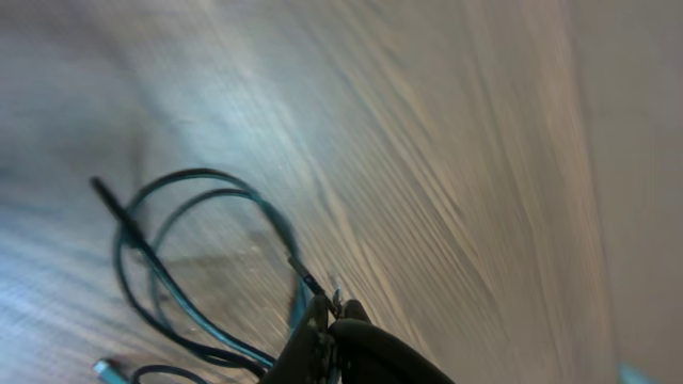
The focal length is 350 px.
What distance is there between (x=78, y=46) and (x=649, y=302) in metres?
0.86

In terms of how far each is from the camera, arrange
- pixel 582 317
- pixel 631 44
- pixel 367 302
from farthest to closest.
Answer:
1. pixel 582 317
2. pixel 631 44
3. pixel 367 302

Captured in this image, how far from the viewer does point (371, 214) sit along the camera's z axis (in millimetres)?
341

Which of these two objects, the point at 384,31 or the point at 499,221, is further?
the point at 499,221

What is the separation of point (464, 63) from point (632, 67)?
227 millimetres

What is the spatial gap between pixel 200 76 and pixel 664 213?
62.0 cm

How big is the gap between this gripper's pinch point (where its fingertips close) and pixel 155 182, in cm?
19.9

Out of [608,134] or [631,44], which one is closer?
[631,44]

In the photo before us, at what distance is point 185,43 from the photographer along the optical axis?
0.23 meters

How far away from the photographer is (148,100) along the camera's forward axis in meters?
0.23

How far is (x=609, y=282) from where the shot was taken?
65.8 centimetres

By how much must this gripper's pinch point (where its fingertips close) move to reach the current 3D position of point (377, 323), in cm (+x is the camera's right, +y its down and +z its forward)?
(3.9, 11.0, 28.4)

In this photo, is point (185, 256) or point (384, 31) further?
point (384, 31)

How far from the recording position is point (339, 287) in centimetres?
34.2

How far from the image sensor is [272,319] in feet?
1.03

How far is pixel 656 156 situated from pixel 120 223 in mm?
606

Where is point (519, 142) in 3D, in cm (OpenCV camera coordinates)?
(21.8, -6.2, 42.7)

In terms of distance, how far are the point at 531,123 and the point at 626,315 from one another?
52.7 cm

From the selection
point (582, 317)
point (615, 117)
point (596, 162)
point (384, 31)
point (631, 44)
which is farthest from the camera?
point (582, 317)

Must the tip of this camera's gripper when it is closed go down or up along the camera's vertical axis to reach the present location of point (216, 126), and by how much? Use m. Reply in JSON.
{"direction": "up", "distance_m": 0.082}

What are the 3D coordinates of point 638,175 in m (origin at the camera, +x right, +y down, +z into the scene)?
(0.418, -0.024, 0.484)

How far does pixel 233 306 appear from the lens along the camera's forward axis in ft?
0.95

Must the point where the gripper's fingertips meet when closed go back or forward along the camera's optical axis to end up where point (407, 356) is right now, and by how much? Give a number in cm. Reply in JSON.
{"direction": "back", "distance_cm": 3.4}

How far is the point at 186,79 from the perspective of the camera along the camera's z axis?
235mm

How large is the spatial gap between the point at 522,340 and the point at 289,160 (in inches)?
19.42

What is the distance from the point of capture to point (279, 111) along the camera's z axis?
272 millimetres

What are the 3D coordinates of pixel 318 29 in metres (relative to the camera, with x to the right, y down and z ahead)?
(-0.019, -0.129, 0.272)
